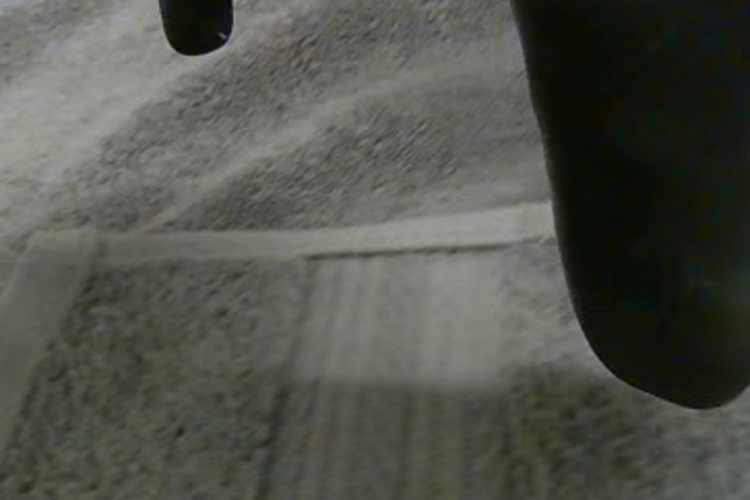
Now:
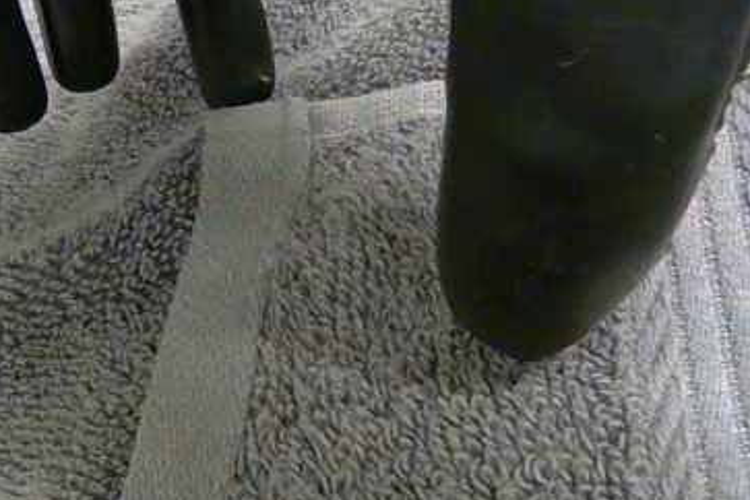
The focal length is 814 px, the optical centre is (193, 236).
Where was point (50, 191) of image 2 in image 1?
out of view
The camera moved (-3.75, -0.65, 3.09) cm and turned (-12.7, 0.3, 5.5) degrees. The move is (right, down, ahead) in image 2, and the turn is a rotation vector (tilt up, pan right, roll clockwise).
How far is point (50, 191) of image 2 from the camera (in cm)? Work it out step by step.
In image 1: out of view, so can't triangulate
Estimated depth ≈ 16.1 cm
